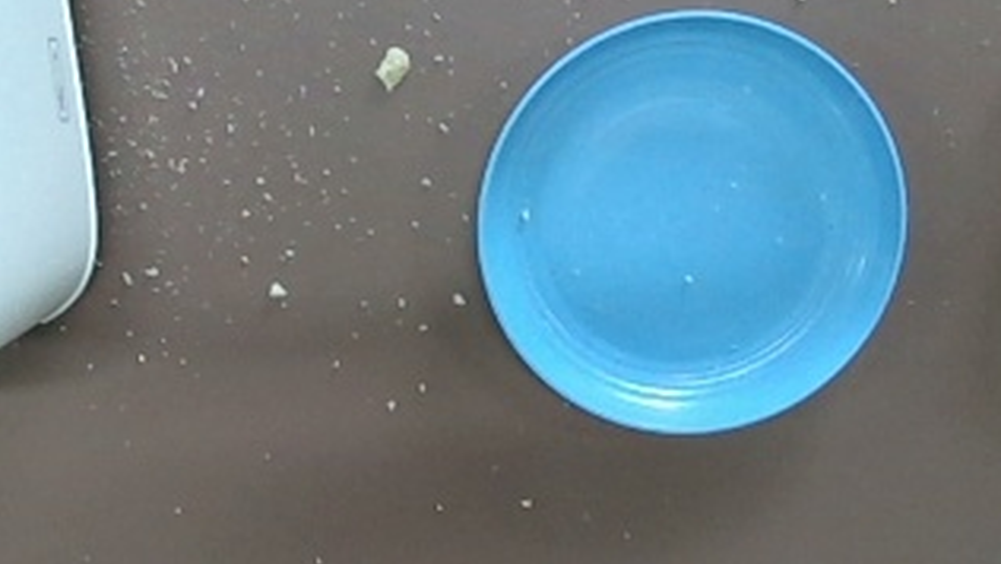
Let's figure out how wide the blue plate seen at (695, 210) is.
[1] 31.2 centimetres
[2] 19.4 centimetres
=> 2
